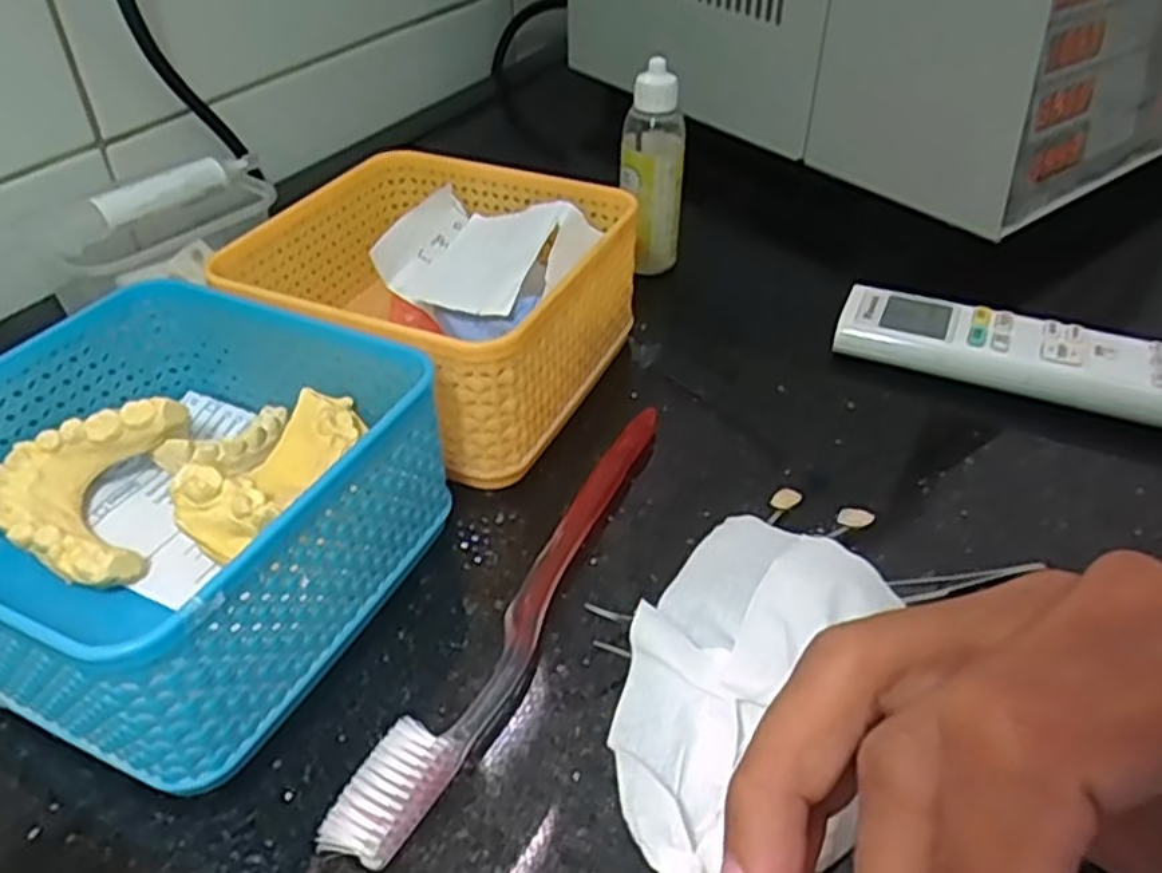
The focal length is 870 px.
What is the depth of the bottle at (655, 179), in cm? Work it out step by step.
Edges: (651, 56), (651, 276)
True size: about 11.5 cm
Size in the image = 276 - 56 = 220 px
Distance = focal length * true size / size in the image = 870 * 11.5 / 220 = 45.5 cm
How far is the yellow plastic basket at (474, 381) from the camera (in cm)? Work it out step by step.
Edges: (230, 243), (521, 480)
True size: about 15.2 cm
Size in the image = sqrt((521 - 230)^2 + (480 - 243)^2) = 375 px
Distance = focal length * true size / size in the image = 870 * 15.2 / 375 = 35.3 cm
